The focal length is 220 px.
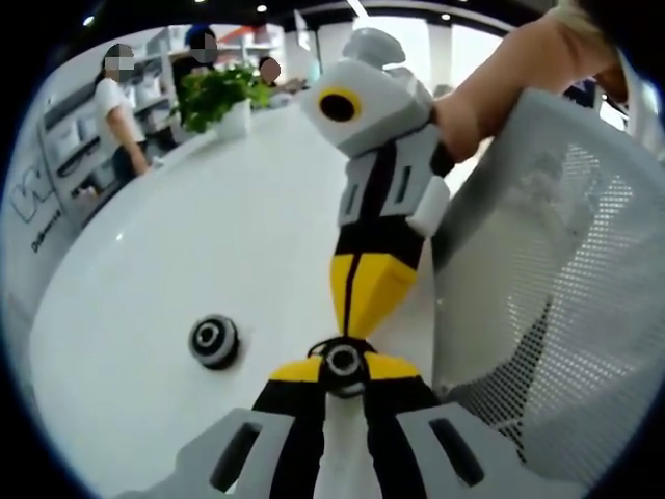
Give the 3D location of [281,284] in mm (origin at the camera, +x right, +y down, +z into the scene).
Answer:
(-52, 25, 190)

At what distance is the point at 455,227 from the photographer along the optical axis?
20.9 cm

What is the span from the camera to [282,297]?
7.10 inches

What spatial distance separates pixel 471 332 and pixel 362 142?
6.73 inches

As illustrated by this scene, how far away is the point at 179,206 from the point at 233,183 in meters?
0.119

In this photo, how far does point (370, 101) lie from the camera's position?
104 mm

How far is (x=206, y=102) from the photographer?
0.476m

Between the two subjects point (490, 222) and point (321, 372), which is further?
point (490, 222)

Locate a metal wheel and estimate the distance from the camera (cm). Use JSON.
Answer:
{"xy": [343, 360], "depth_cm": 11.9}

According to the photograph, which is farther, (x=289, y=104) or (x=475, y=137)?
(x=289, y=104)

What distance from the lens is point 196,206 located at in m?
0.315

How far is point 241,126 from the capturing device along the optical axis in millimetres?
619

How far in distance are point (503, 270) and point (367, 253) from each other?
126 mm

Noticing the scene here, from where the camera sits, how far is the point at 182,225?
0.925ft

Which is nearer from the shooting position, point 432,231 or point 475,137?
point 432,231

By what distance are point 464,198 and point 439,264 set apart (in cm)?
7.5

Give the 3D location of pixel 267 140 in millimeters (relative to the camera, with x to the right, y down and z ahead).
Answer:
(-199, -315, 525)

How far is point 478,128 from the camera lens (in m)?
0.138
